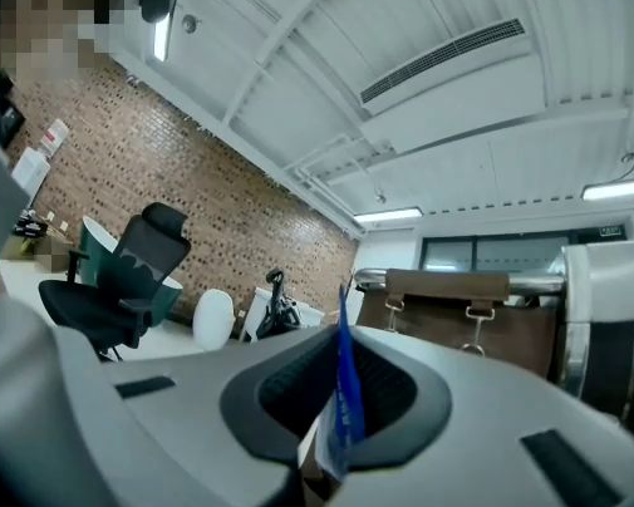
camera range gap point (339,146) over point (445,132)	86 cm
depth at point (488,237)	251 cm
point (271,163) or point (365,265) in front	Point (271,163)
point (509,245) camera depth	223 cm
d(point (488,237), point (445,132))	237 cm
